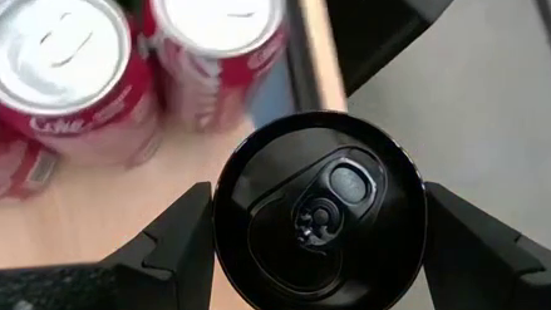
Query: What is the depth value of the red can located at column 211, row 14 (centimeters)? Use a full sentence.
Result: From the lens, the red can located at column 211, row 14 is about 16.0 cm away.
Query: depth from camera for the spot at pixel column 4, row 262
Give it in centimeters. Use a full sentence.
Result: The distance between the lens and the spot at pixel column 4, row 262 is 24.1 cm.
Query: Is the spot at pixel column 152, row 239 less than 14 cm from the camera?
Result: Yes.
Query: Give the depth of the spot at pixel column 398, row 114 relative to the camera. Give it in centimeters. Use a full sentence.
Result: Along the camera's viewing axis, the spot at pixel column 398, row 114 is 123.9 cm out.
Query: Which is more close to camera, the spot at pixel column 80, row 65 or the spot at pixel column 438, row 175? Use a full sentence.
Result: Measured from the camera, the closer of the spot at pixel column 80, row 65 and the spot at pixel column 438, row 175 is the spot at pixel column 80, row 65.
